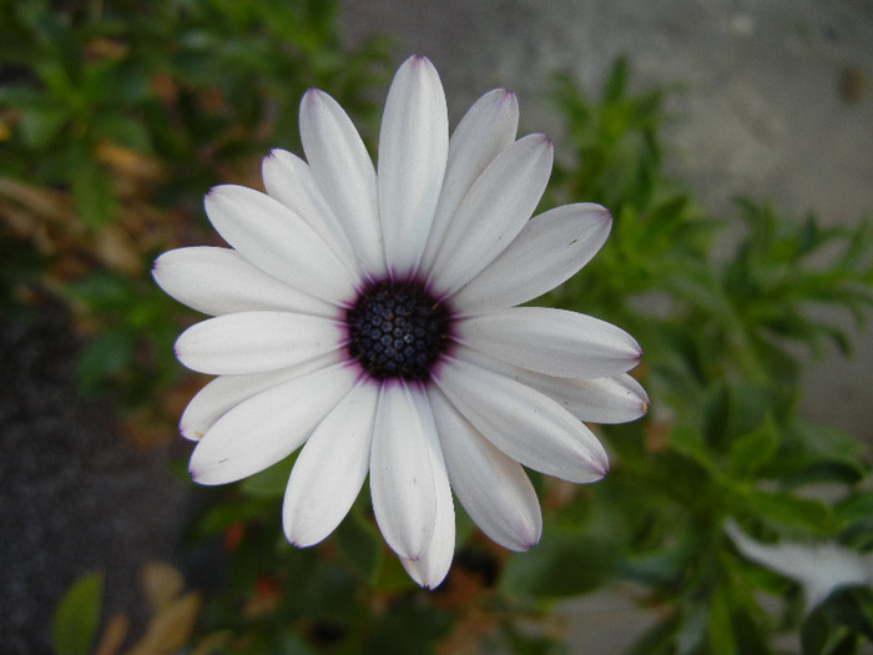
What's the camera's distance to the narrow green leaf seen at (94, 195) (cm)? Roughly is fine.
20
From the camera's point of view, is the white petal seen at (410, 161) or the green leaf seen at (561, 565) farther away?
green leaf
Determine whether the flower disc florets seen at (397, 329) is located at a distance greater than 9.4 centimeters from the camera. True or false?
True.
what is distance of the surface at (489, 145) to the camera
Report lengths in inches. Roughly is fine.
5
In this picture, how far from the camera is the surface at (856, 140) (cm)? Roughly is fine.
27
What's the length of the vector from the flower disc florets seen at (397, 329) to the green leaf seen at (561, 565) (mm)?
48
